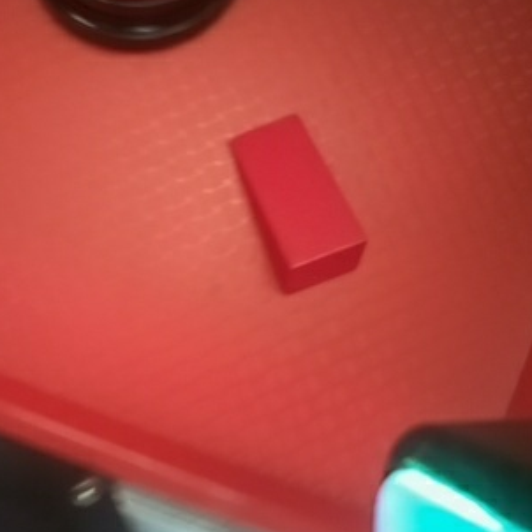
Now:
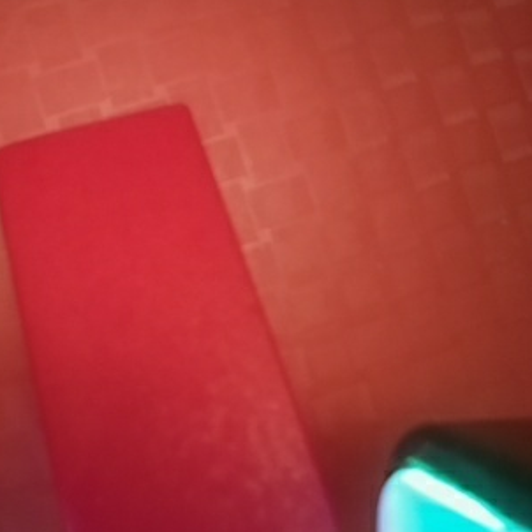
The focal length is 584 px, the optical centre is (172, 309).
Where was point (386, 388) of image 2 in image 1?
[386, 215]
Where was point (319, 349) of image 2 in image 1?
[356, 202]
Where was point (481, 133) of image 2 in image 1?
[417, 106]
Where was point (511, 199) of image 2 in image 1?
[433, 132]
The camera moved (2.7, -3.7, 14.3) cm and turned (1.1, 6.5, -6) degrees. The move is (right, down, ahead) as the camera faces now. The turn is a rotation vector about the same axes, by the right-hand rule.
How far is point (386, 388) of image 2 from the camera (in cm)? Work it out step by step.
Match in image 1: (386, 215)
Lens distortion: small
With the camera's turn undone = (386, 215) rotated by (-1.1, -6.5, 6) degrees = (321, 248)
Disparity in y = 248 - 388 = -140 px
Pixels from centre = 248 - 309 = -61 px
Depth = (focal length * move down - pixels from centre * move ahead) / disparity = (584 * (-3.7) - (-61) * 14.3) / (-140) = (-2160.8 - (-872.3)) / (-140) = -1288.5 / (-140) = 9.2 cm
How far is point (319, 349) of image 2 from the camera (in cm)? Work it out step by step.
Match in image 1: (356, 202)
Lens distortion: small
With the camera's turn undone = (356, 202) rotated by (-1.1, -6.5, 6) degrees = (294, 232)
Disparity in y = 232 - 349 = -117 px
Pixels from centre = 232 - 309 = -77 px
Depth = (focal length * move down - pixels from centre * move ahead) / disparity = (584 * (-3.7) - (-77) * 14.3) / (-117) = (-2160.8 - (-1101.1)) / (-117) = -1059.7 / (-117) = 9.1 cm
